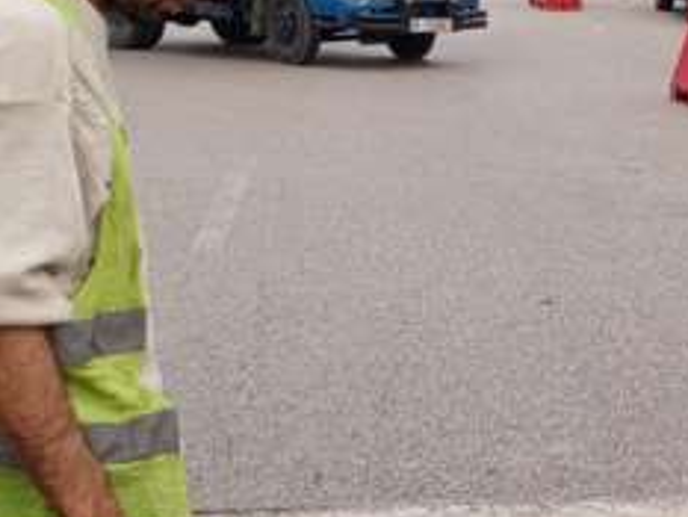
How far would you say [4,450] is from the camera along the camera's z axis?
278 centimetres

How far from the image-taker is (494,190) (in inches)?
504

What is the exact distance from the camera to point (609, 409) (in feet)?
24.4

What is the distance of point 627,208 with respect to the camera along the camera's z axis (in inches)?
475

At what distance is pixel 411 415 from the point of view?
24.3 feet

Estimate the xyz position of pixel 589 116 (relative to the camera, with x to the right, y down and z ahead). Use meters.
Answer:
(1.98, -1.15, 16.77)

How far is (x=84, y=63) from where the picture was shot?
2.75 meters

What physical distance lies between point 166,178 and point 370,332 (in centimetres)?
466

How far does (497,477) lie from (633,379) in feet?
4.64

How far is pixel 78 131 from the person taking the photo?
2722mm

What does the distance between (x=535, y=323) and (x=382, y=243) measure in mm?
2161

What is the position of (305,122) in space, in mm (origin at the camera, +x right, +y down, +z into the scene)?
(-287, -1050, 16385)

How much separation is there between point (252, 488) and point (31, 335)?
397 centimetres

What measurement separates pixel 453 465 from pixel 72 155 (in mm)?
4213

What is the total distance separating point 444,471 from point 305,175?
6.87 m

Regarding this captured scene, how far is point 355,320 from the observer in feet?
29.6

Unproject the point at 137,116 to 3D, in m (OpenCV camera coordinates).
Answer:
(-1.60, -1.10, 16.71)

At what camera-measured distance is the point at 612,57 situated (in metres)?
22.3
